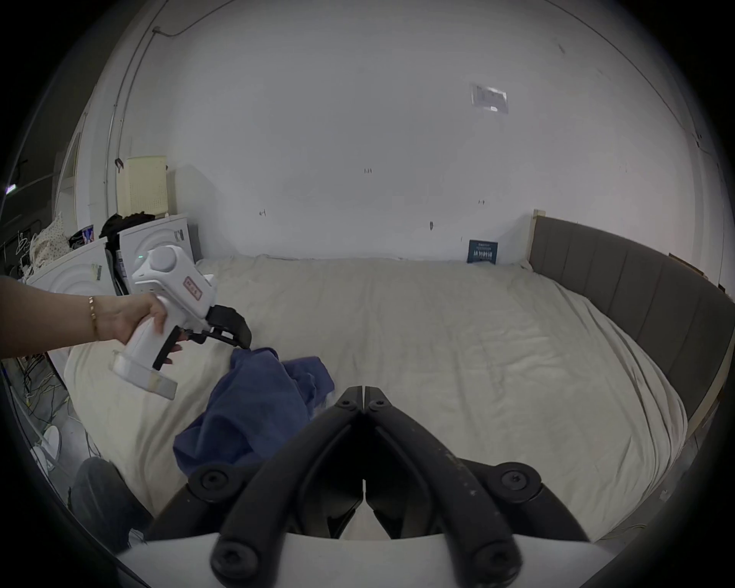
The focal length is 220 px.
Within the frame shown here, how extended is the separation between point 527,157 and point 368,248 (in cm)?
108.1

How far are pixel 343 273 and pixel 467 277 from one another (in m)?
0.509

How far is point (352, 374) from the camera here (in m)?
0.371

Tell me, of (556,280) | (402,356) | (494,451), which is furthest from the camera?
(556,280)

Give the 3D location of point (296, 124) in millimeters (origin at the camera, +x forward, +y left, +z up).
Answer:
(924, 397, 948)

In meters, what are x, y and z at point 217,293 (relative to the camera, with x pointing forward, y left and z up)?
(0.672, 0.548, 0.003)

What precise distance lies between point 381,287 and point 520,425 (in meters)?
0.563

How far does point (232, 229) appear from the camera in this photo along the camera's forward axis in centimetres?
121.8

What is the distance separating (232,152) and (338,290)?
1.210 metres

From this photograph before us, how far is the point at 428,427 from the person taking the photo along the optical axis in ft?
0.889

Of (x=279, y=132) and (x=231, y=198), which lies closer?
(x=279, y=132)

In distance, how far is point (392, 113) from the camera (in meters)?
0.865

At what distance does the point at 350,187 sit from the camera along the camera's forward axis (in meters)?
1.054

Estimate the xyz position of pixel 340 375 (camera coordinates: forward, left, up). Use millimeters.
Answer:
(368, 48, -143)

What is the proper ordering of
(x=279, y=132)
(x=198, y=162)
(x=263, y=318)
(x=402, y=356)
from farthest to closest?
(x=198, y=162) → (x=279, y=132) → (x=263, y=318) → (x=402, y=356)

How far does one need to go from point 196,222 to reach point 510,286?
6.387 ft

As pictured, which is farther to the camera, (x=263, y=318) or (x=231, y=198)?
(x=231, y=198)

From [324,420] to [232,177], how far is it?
60.38 inches

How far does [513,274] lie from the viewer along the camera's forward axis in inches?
33.63

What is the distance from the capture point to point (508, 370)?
0.354 metres

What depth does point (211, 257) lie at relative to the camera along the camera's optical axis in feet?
4.325

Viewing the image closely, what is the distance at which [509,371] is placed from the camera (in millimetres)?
349

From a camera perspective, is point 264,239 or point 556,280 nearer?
point 556,280
